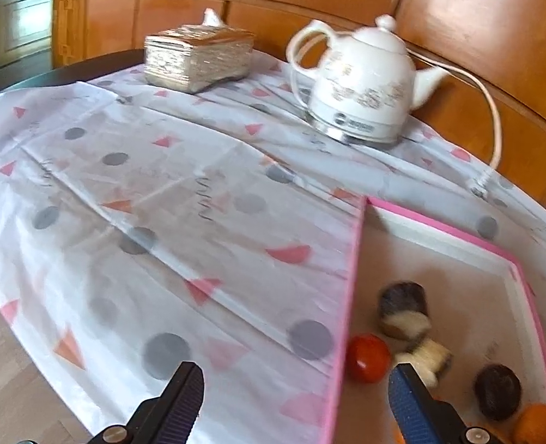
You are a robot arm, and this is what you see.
(1) Work out how far the red fruit seen at [368, 358] is from the patterned tissue box seen at [200, 57]. Measure in meters.
Solution: 0.490 m
(2) Give me the range from the camera to the red fruit seen at [368, 358]. Measure in meters.
Solution: 0.177 m
(3) Does the surface at [138, 439] appear deeper in the image than the patterned tissue box seen at [200, 57]? Reply YES or NO.
Solution: NO
(4) Given the surface at [64, 254] and the white ceramic kettle seen at [362, 78], return the one closer to the camera.
Solution: the surface at [64, 254]
